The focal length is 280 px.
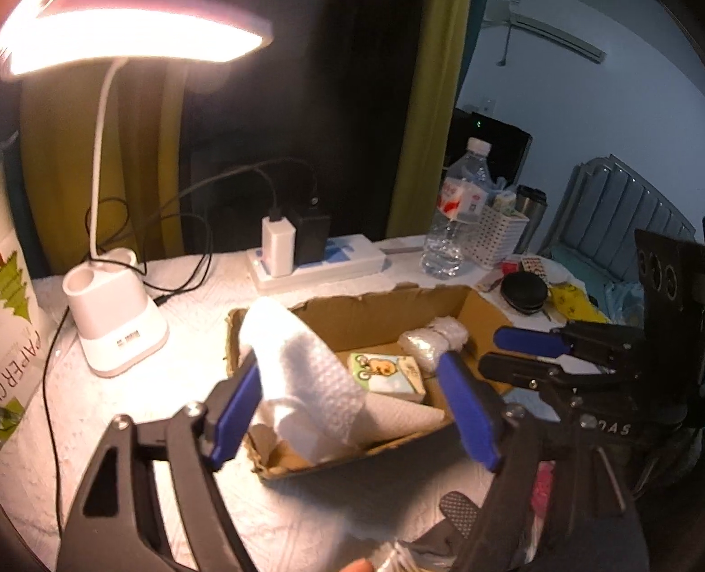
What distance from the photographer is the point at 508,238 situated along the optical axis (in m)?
0.46

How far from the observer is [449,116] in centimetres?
88.6

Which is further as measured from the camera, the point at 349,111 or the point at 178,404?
the point at 349,111

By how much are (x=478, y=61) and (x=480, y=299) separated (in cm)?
222.6

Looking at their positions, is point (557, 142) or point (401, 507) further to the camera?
point (557, 142)

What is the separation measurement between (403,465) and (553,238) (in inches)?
87.14

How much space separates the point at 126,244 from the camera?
13.41 inches

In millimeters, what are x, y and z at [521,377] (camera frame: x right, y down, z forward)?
(96, 52, 129)

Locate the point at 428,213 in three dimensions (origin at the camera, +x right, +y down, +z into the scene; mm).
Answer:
(333, -317, 1151)

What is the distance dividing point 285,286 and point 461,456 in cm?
26.7

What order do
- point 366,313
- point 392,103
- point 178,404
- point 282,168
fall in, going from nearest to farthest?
point 178,404 → point 366,313 → point 282,168 → point 392,103

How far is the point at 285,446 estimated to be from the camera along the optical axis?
0.603 ft

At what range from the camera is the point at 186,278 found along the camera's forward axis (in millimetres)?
302

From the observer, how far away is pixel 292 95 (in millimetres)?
604

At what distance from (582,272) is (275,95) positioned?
6.709 ft

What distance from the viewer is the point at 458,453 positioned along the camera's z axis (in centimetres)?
20.2

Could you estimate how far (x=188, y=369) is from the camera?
8.50 inches

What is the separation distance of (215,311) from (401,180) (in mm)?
864

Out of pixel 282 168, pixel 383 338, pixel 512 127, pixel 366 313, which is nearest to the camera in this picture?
pixel 366 313

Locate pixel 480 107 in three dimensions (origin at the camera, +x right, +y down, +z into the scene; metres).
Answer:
(0.952, -1.322, 1.582)

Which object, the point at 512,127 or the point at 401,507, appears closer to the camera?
the point at 401,507

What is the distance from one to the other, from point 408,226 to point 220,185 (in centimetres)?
75.6

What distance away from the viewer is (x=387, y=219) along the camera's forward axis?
3.621 feet
